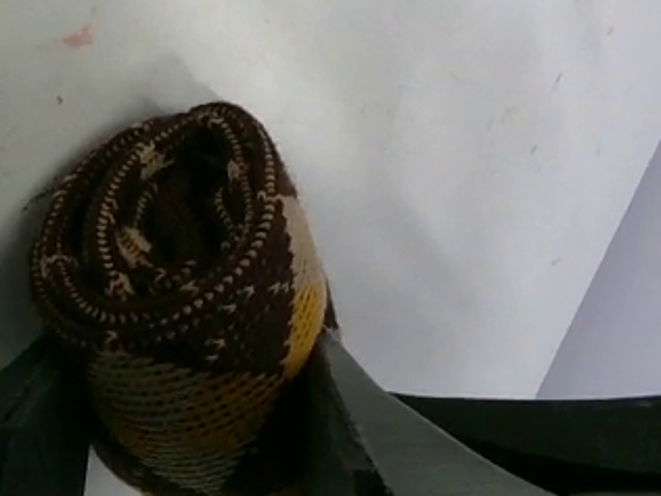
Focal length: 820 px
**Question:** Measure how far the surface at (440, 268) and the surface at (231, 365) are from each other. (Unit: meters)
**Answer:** 0.211

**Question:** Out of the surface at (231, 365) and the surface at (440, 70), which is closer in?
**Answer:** surface at (231, 365)

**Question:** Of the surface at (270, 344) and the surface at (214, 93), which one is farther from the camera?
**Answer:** surface at (214, 93)

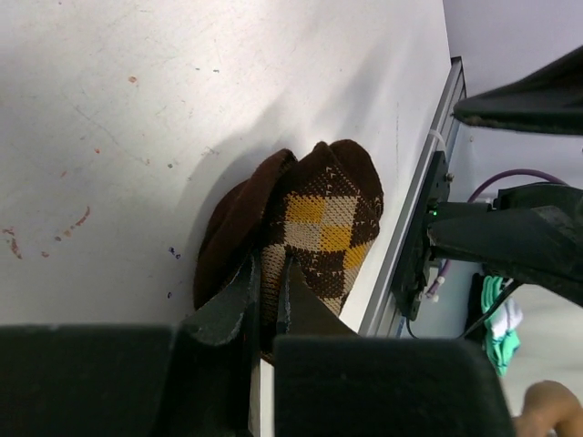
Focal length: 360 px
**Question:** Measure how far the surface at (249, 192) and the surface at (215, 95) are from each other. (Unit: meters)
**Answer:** 0.047

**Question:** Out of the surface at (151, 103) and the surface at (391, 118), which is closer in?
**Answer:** surface at (151, 103)

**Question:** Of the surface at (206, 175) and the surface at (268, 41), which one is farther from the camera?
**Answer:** surface at (268, 41)

